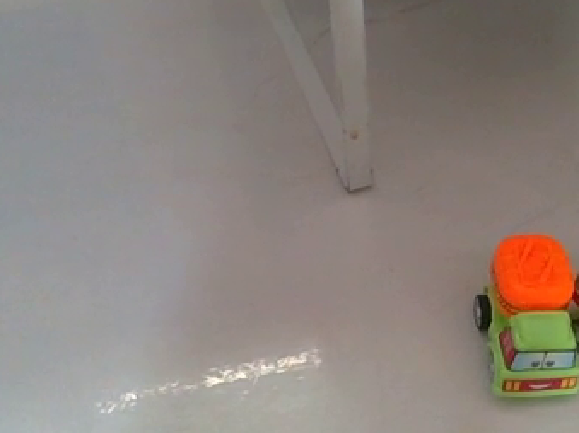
After turning this image 90 degrees to the right, is the orange-topped truck in the top or bottom half? bottom
To push the orange-topped truck off the farther of the photo's left and right edges, which side of it do I poke, right or left? right
